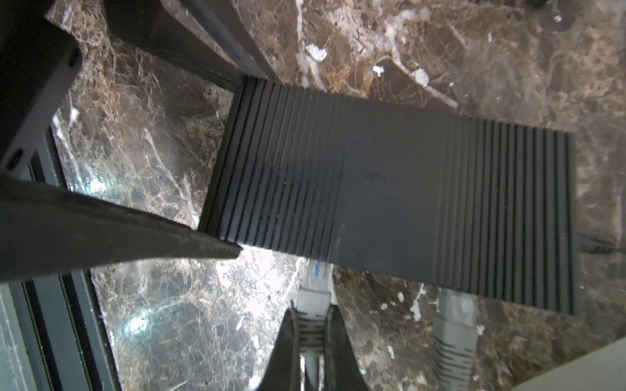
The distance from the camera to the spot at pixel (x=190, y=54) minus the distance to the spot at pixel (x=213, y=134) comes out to -31 millimeters.
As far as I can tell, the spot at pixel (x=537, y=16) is 111 millimeters from the camera.
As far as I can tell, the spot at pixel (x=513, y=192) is 83 millimeters from the camera.
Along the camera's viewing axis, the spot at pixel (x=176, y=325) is 138 millimeters out.
